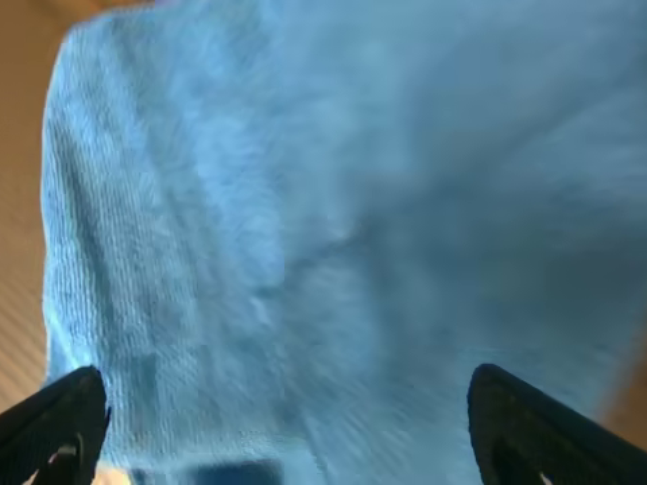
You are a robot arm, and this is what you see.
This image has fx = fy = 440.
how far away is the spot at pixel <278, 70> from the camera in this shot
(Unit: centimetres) The spot at pixel <278, 70> appears at a camera distance of 18.7 centimetres.
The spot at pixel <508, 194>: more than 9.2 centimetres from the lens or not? Yes.
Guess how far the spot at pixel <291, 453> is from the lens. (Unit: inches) Looking through the camera, the spot at pixel <291, 453> is about 7.4 inches away.
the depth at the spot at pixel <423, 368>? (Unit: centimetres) The camera sees the spot at pixel <423, 368> at a depth of 18.0 centimetres.
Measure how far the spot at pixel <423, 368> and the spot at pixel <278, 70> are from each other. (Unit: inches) Straight-line distance, the spot at pixel <423, 368> to the spot at pixel <278, 70>: 5.4 inches.
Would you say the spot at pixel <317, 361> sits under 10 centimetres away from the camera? No.
